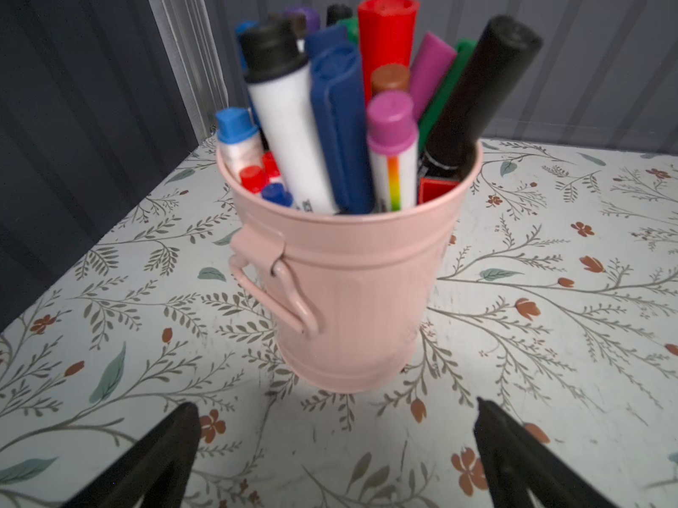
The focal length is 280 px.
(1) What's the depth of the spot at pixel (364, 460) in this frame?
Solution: around 13.7 cm
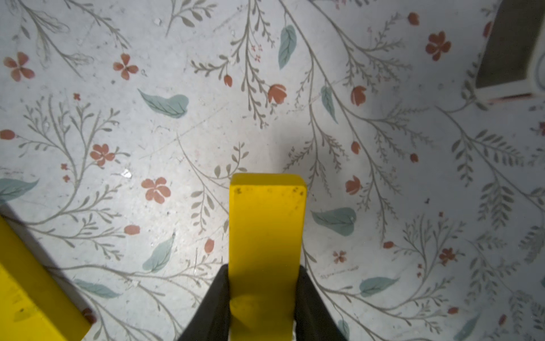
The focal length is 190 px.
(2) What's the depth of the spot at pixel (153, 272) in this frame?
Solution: around 12.4 cm
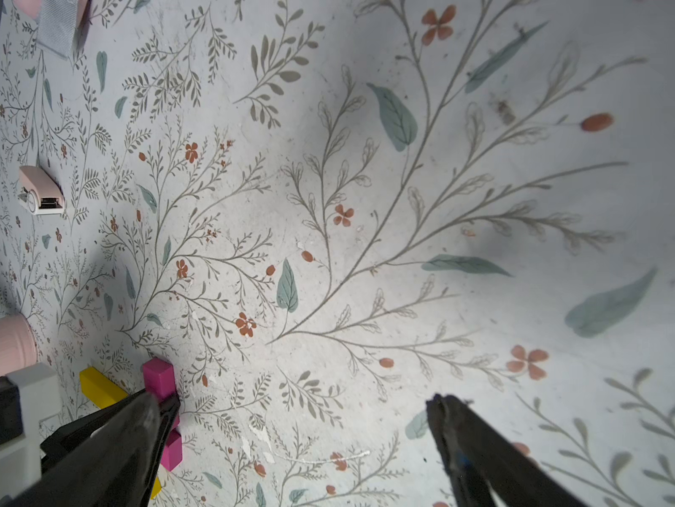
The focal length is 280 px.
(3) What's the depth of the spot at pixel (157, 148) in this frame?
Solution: around 21.1 cm
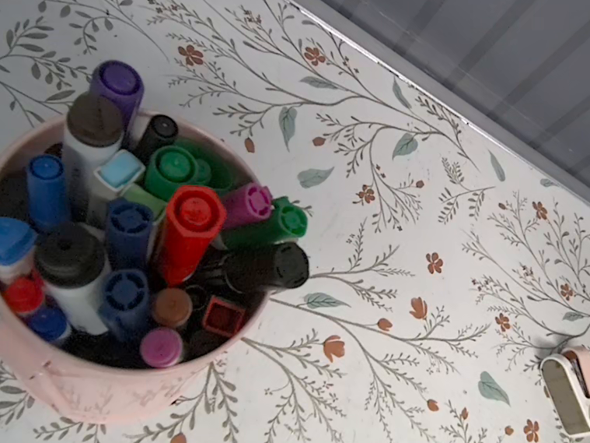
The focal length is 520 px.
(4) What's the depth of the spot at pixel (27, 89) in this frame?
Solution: around 33.4 cm
